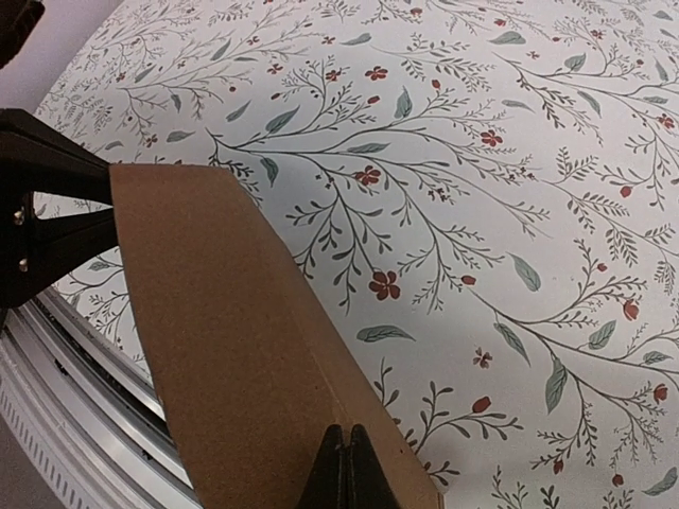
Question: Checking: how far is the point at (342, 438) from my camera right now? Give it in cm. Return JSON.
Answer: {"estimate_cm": 8.3}

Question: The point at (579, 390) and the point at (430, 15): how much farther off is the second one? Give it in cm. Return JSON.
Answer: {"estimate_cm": 11.2}

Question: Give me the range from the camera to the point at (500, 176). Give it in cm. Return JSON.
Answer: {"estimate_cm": 21.2}

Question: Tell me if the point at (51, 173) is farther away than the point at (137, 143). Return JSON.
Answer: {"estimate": false}

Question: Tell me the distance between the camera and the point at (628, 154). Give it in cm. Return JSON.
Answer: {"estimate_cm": 19.5}

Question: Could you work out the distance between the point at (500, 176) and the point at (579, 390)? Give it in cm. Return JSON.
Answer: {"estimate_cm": 13.9}

